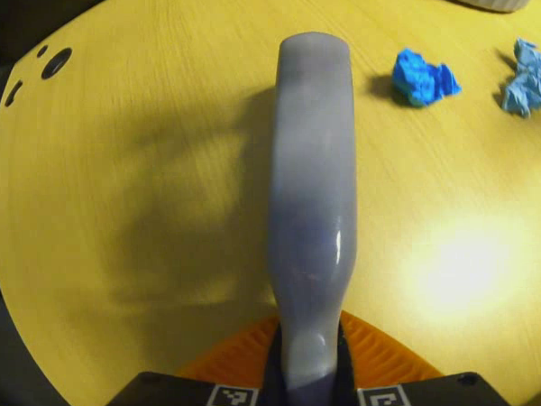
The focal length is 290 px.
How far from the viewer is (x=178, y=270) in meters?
0.16

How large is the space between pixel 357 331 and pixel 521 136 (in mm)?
192

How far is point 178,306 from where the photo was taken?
0.508ft

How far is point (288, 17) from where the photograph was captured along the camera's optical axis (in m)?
0.19

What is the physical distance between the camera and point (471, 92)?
159 millimetres

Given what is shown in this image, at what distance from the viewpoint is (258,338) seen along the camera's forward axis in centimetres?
10.8

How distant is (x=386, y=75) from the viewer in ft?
0.56

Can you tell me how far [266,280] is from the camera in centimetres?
15.2

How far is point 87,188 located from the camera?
0.18 m

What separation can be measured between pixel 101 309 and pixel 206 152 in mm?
143

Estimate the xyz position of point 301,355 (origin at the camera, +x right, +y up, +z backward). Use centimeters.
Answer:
(0.9, -6.2, -8.9)

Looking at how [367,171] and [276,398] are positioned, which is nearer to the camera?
[276,398]

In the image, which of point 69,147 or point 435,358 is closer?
point 435,358

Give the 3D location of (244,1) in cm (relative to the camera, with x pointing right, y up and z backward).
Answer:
(-3.1, 20.3, -20.0)

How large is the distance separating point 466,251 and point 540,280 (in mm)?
74

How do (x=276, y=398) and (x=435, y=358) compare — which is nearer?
(x=276, y=398)

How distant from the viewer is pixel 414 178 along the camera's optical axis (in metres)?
0.15

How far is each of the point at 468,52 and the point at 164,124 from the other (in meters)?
0.25

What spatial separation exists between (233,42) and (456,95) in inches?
6.79

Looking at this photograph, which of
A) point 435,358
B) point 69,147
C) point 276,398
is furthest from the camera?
point 69,147

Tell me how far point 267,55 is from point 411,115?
0.11 m

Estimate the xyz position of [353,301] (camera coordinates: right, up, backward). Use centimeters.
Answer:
(4.4, -6.2, -14.4)

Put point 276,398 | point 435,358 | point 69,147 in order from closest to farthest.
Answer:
point 276,398
point 435,358
point 69,147
